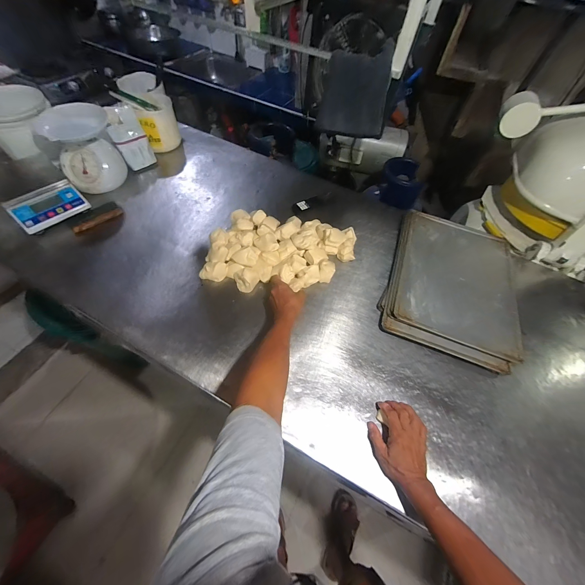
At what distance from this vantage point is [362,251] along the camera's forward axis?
0.803m

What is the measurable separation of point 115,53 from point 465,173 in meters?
2.434

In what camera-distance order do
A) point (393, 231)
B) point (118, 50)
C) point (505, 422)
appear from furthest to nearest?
point (118, 50) → point (393, 231) → point (505, 422)

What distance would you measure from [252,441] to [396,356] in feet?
1.598

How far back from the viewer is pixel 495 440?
55.8 centimetres

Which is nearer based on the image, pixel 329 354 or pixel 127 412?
pixel 329 354

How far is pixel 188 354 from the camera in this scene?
593 millimetres

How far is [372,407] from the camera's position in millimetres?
574

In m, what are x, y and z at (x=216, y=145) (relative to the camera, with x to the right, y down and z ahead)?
(-0.317, -0.615, 1.059)

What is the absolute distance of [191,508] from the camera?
0.208 meters

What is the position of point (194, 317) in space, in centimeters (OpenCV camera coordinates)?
(-25.1, 6.4, 64.5)

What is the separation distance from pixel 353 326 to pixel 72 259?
79.0 cm

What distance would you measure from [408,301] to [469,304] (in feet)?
0.570

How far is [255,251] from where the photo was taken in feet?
2.407

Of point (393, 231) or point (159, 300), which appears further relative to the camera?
point (393, 231)

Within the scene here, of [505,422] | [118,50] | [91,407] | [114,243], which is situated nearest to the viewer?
[505,422]

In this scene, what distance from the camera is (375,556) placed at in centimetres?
101.7

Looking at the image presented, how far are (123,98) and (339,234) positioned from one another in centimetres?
89.3

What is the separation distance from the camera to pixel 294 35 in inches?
66.71

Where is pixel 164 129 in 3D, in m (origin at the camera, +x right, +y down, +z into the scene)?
(-0.480, -0.611, 0.951)

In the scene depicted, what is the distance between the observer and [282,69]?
6.183 ft

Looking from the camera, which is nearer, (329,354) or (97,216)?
(329,354)

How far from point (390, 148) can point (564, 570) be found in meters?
1.452
